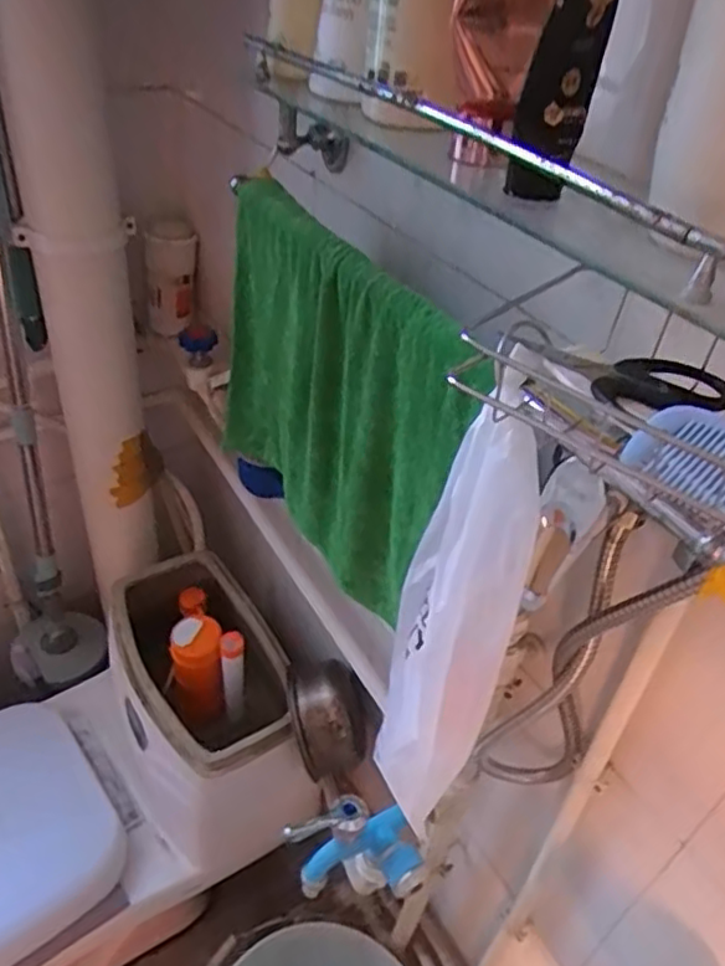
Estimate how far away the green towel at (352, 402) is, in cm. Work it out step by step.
Edge pixels: (251, 178), (392, 626)
Actual size ≈ 39.8 cm
Apparent size = sqrt((392 - 251)^2 + (626 - 178)^2) = 470 px
Focal length ≈ 720 px
Distance = focal length * actual size / apparent size = 720 * 39.8 / 470 = 61.0 cm
